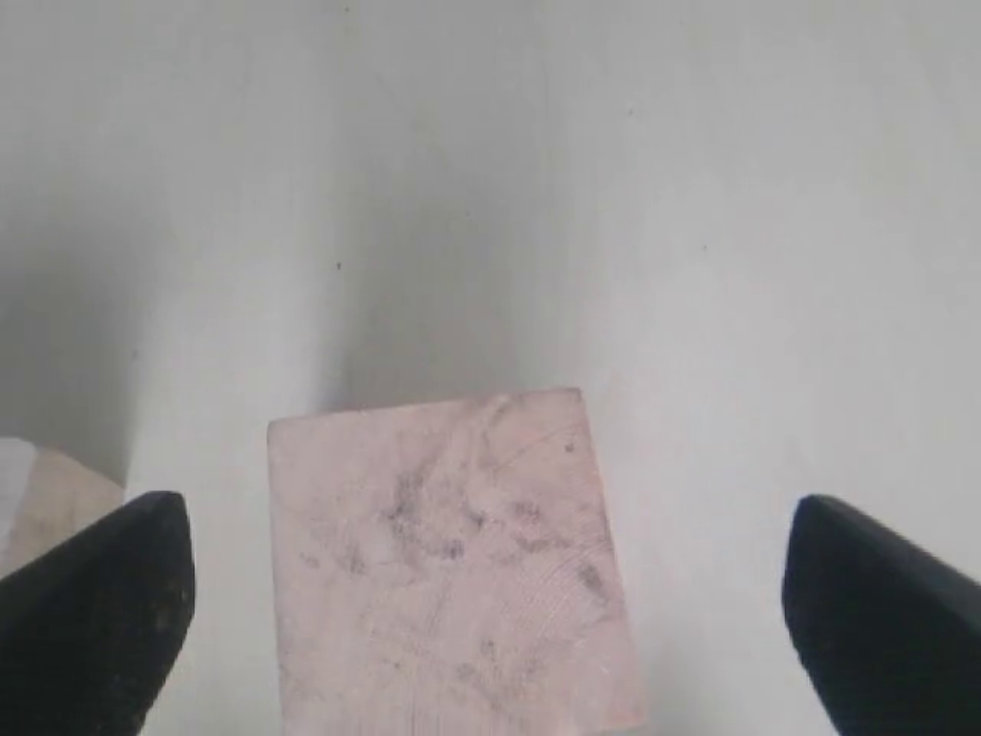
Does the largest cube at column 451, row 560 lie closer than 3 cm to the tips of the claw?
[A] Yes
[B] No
B

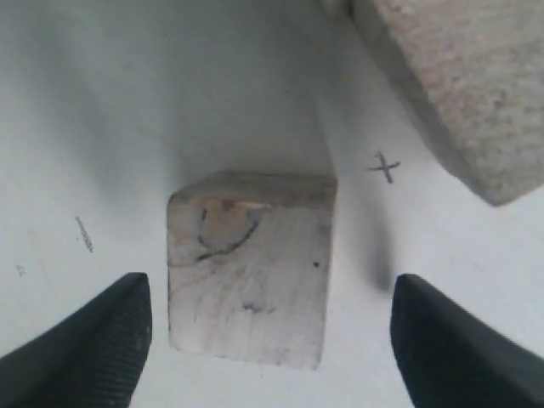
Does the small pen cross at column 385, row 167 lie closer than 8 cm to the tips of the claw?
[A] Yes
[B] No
A

